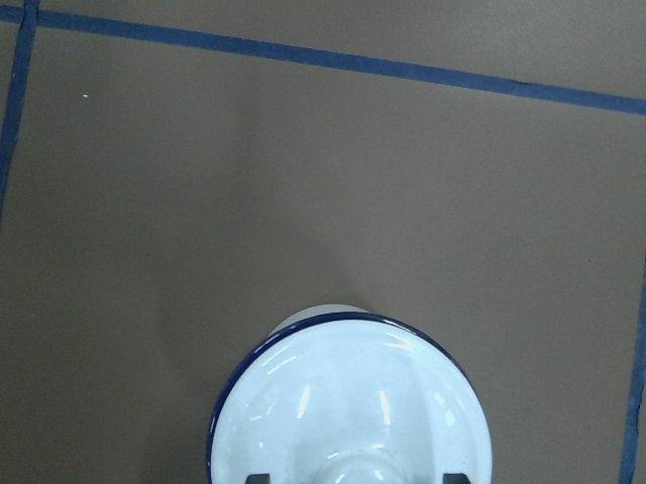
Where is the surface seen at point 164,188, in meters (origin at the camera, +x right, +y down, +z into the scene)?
(-0.095, -0.033, 0.279)

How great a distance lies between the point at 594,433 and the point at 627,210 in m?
0.140

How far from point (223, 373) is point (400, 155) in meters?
0.168

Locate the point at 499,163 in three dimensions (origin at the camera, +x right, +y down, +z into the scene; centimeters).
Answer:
(10.8, -4.9, 28.8)

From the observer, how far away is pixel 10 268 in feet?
0.899

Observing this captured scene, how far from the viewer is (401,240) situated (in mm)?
284

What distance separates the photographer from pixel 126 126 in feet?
0.914

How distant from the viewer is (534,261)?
28.8 centimetres

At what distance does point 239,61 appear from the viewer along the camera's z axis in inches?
11.11

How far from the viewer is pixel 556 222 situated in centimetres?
28.9

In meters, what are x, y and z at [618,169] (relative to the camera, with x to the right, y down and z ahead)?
(0.184, -0.046, 0.291)

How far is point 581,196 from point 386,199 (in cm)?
12.2

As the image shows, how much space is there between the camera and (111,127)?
278 millimetres

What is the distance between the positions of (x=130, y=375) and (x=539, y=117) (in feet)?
0.959

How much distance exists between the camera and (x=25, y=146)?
10.87 inches

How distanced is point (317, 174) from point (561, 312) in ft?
0.565

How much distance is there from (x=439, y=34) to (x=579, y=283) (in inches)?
6.94

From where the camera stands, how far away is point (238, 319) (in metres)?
0.279
